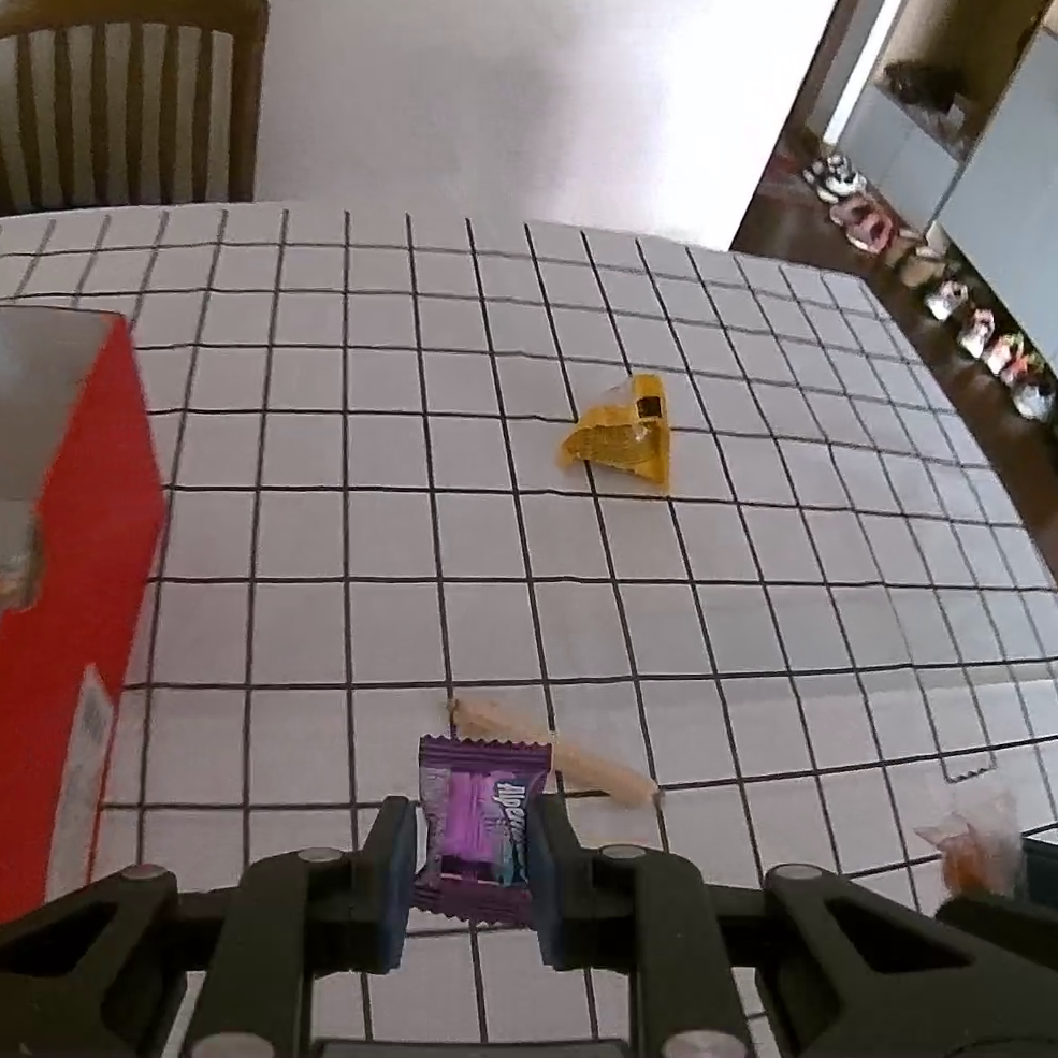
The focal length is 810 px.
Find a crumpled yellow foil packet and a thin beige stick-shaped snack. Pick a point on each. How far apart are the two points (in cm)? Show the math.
Crumpled yellow foil packet: at (623, 435), depth ≈ 34.5 cm
Thin beige stick-shaped snack: at (585, 763), depth ≈ 28.6 cm
Difference in the image plane ≈ 13.6 cm
Depth difference = 34.5 - 28.6 = 5.9 cm
Total distance = sqrt(difference in the image plane^2 + depth difference^2) = sqrt(13.6^2 + 5.9^2) = 14.8 cm
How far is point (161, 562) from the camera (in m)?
0.304
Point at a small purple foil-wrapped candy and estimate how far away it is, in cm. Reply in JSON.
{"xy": [478, 824], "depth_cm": 15.5}
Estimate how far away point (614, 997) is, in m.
0.250
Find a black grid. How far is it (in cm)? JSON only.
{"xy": [747, 596], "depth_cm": 34.6}
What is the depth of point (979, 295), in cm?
185.8
